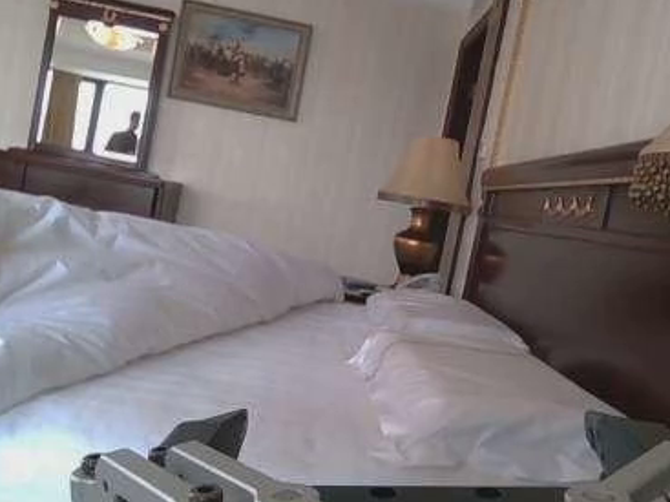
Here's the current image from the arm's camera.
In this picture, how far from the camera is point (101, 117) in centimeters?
446 centimetres
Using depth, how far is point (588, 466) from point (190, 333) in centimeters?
87 centimetres
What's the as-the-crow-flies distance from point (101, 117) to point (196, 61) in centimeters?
67 centimetres
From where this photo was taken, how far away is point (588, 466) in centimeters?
107 centimetres
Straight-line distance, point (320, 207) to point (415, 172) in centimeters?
145 centimetres
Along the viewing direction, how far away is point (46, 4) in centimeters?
444 centimetres
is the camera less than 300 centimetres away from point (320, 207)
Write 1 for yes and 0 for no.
0
